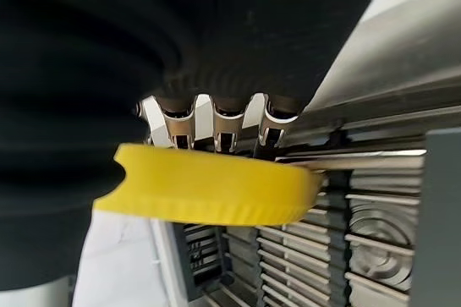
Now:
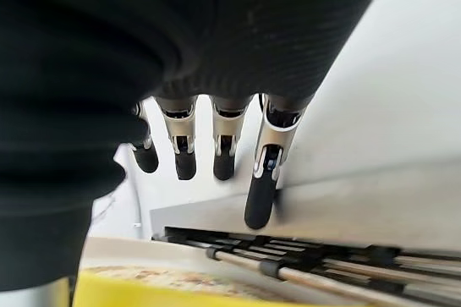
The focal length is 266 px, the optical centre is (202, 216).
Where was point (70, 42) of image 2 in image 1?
on the gripper
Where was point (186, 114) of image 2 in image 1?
on the gripper
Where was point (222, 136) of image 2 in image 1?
on the gripper
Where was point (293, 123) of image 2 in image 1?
on the gripper
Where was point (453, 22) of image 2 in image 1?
out of view
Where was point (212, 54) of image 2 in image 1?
on the gripper
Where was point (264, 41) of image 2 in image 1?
on the gripper
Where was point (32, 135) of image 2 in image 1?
on the gripper
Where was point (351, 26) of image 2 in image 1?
on the gripper
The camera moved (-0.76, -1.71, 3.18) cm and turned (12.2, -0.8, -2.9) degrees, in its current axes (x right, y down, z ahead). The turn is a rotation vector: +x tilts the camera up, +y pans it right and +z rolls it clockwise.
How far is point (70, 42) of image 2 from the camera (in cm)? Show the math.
In image 1: it moves with the camera, so can't triangulate
Depth by eye ≈ 4.1 cm
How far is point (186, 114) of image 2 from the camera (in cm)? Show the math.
In image 1: it moves with the camera, so can't triangulate
Depth by eye ≈ 12.5 cm
